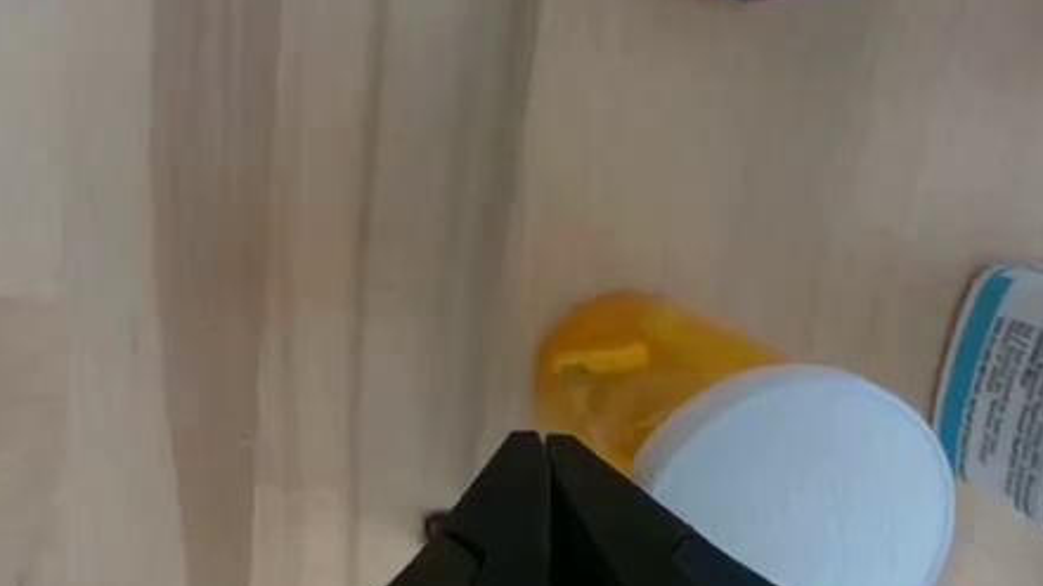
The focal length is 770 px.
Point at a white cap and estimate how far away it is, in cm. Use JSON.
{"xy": [795, 464], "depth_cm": 10.4}
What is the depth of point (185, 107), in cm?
17.6
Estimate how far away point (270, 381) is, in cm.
19.7
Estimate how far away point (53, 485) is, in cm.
19.4
